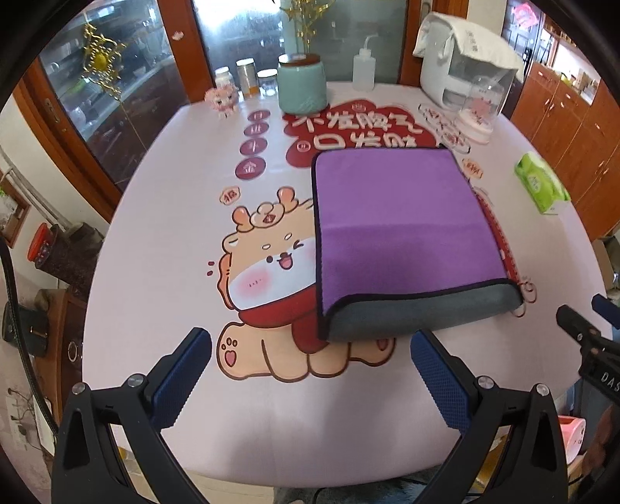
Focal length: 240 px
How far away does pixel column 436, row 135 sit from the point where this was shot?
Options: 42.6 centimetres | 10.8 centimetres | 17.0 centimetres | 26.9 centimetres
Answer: 42.6 centimetres
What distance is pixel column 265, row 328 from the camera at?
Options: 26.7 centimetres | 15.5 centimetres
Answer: 26.7 centimetres
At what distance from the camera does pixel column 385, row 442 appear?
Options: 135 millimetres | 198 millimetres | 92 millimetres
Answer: 198 millimetres
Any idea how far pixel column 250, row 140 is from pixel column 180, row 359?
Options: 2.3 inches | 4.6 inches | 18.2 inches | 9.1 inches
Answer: 18.2 inches
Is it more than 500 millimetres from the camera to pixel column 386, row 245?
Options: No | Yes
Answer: No
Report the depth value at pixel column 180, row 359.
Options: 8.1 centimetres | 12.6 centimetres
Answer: 8.1 centimetres
